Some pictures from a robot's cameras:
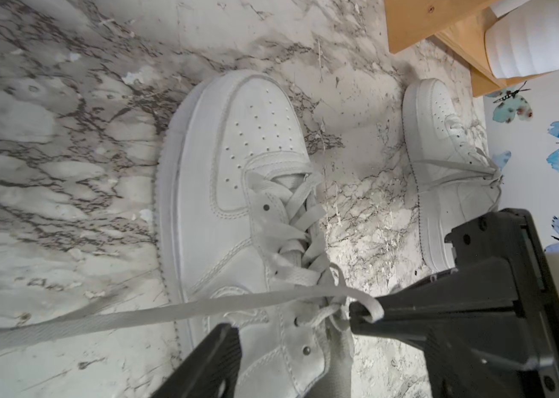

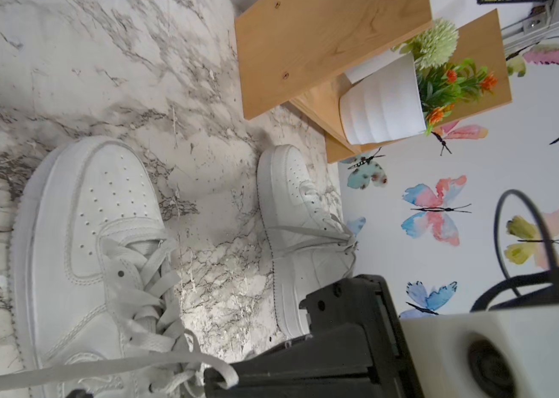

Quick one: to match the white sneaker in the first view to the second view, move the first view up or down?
down
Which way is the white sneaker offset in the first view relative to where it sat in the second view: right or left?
right
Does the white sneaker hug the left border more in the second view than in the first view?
yes
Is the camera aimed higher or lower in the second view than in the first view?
higher
